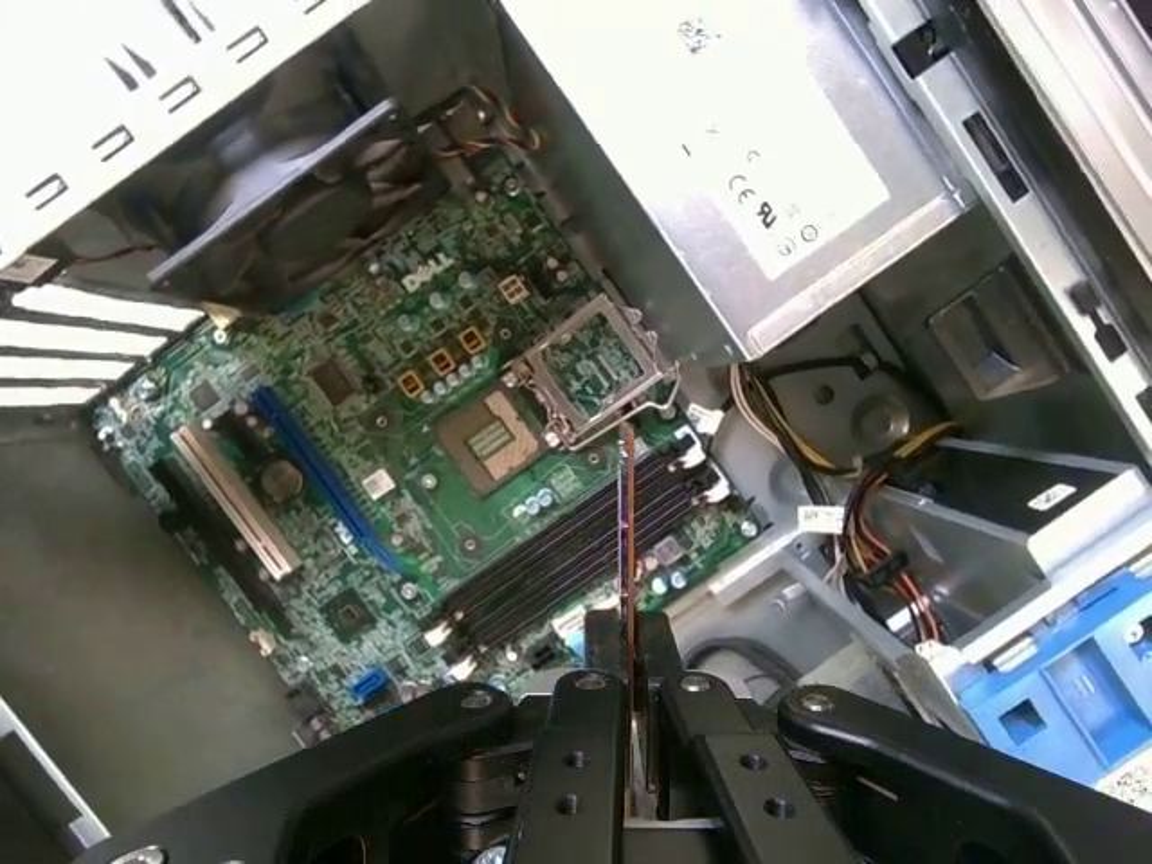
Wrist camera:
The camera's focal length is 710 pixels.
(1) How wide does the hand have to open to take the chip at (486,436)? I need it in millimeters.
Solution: Approximately 40 mm.
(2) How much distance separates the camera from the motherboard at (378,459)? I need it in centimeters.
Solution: The camera is 35.3 cm from the motherboard at (378,459).
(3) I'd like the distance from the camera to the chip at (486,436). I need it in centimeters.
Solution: Close to 35.2 cm.
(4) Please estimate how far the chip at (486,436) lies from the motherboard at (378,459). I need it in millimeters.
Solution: Estimated: 55 mm.
